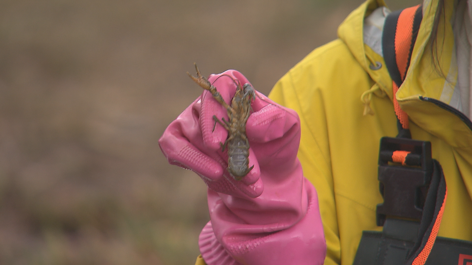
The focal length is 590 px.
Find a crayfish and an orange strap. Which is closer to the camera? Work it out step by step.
Crayfish: pixel (233, 124), depth ≈ 49.8 cm
Orange strap: pixel (403, 54), depth ≈ 58.4 cm
Depths: 49.8 < 58.4
Answer: crayfish
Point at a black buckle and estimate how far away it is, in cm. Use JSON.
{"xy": [403, 178], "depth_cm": 56.9}
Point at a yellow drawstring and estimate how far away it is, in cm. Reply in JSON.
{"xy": [369, 98], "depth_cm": 58.8}
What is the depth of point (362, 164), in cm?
61.0
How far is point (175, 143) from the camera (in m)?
0.509
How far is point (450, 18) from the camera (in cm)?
58.9
